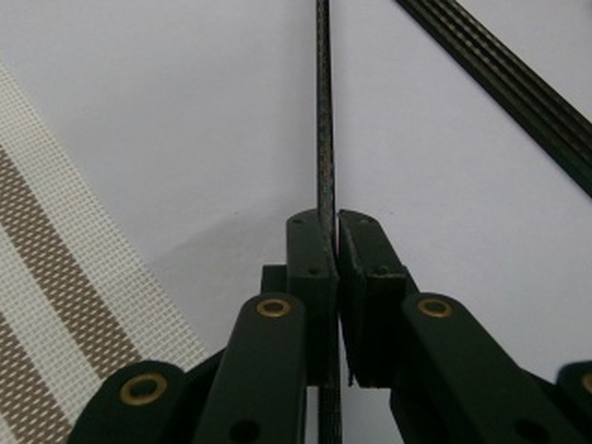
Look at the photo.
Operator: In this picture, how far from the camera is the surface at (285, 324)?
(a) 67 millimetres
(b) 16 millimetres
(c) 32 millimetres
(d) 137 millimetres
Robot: (a)
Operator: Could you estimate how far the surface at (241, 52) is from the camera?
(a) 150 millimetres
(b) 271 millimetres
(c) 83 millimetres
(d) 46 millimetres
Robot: (a)
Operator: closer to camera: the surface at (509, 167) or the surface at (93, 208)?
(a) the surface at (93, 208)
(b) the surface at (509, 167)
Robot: (a)
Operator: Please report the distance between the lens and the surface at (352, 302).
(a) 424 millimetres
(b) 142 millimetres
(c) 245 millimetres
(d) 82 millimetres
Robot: (d)
